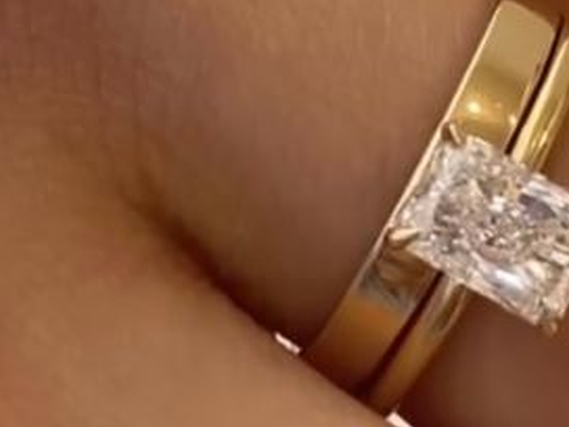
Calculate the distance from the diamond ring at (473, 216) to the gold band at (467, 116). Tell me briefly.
My estimate is 0.2 in.
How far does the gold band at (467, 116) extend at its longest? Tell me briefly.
Somewhere around 0.7 in.
